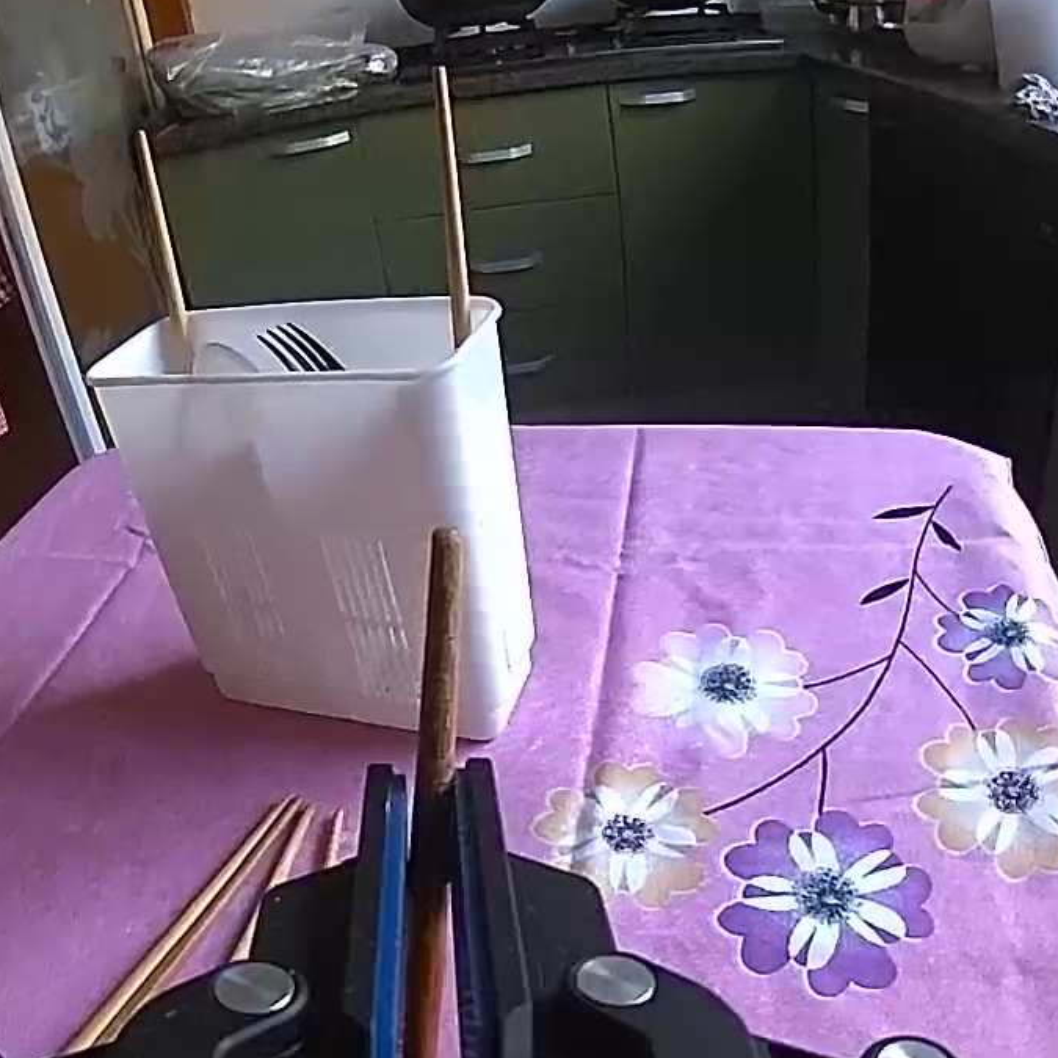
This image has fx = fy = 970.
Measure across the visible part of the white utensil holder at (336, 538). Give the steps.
True span ≈ 16.4 cm
Edge pixels: (289, 304), (334, 715)
Span in pixels = √((334 - 289)² + (715 - 304)²) = 413 px
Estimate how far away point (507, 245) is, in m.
1.807
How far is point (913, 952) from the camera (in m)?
0.256
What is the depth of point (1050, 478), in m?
1.028
